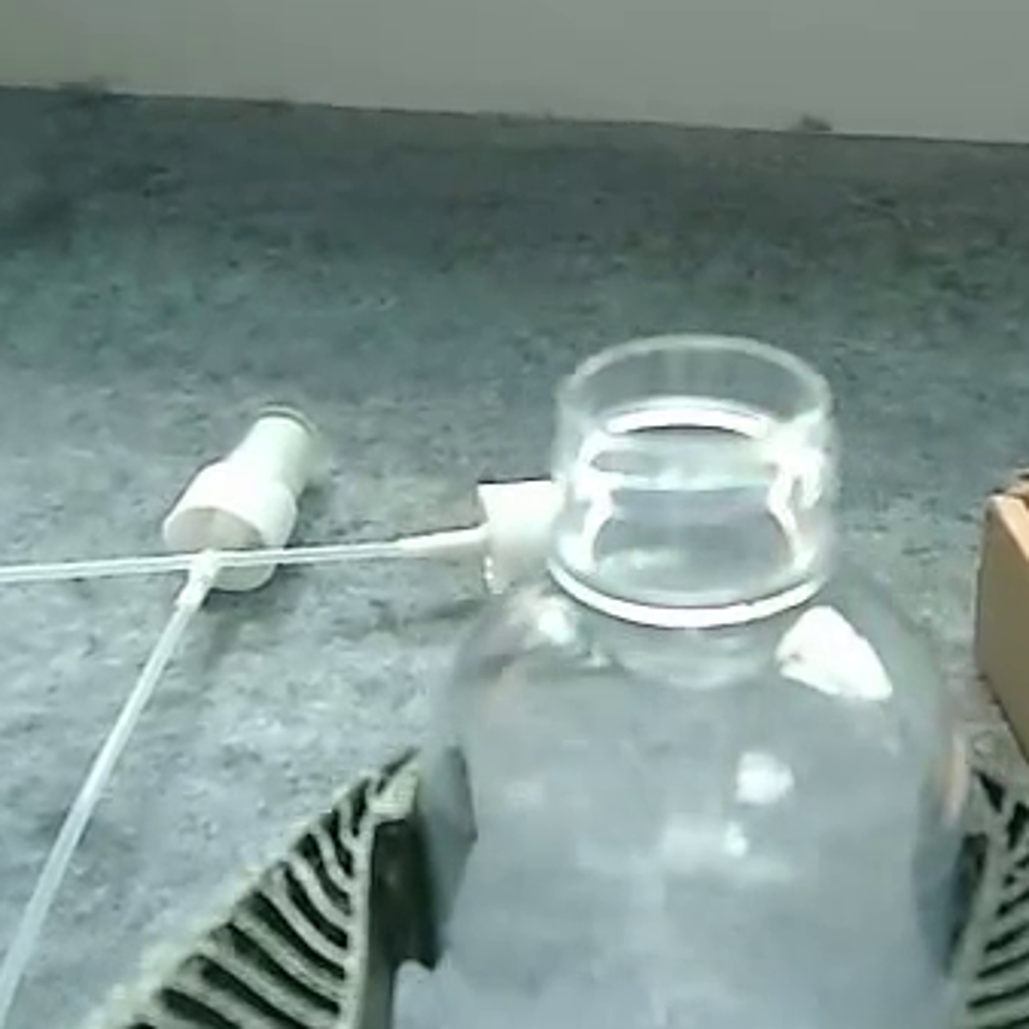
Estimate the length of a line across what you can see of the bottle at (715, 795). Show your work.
Real size ≈ 4.3 cm
Endpoints: (433, 792), (963, 799)
Apparent size = √((963 − 433)² + (799 − 792)²) = 530 px
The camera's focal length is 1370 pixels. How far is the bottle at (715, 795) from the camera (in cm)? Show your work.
Distance from the camera = focal length × real size ÷ apparent size = 1370 × 4.3 ÷ 530 = 11.1 cm
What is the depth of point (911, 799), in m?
0.107
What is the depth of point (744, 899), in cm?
10.4
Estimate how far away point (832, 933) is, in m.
0.106
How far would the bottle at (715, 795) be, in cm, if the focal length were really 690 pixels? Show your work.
Distance from the camera = focal length × real size ÷ apparent size = 690 × 4.3 ÷ 530 = 5.6 cm
